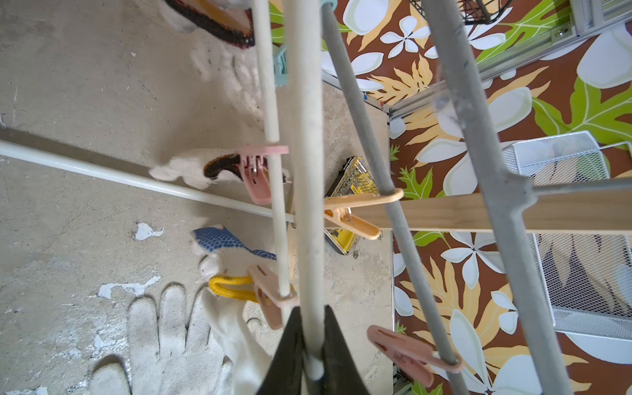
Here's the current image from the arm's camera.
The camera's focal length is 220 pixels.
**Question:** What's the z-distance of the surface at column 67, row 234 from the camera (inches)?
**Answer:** 10.0

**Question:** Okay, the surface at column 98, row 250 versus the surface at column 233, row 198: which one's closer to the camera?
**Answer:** surface at column 98, row 250

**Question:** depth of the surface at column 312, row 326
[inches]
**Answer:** 2.8

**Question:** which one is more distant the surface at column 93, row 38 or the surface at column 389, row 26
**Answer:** surface at column 389, row 26

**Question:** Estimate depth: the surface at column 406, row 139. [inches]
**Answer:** 27.0

